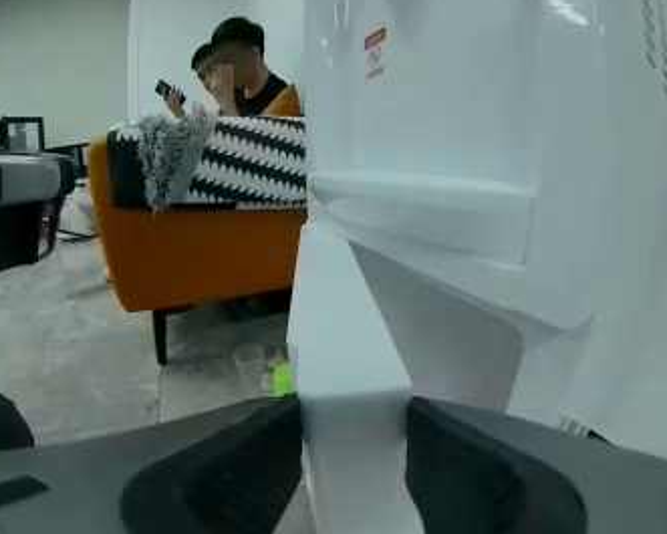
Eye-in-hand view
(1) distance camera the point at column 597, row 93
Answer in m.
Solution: Around 0.083 meters.
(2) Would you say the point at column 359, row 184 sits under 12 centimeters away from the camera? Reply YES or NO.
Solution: NO.
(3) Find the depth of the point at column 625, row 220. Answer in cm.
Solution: Around 10.4 centimeters.
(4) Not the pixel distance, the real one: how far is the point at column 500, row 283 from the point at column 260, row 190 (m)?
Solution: Around 0.559 meters.
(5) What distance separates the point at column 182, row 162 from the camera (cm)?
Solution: Around 55.0 centimeters.
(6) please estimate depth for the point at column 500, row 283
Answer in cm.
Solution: Around 14.0 centimeters.
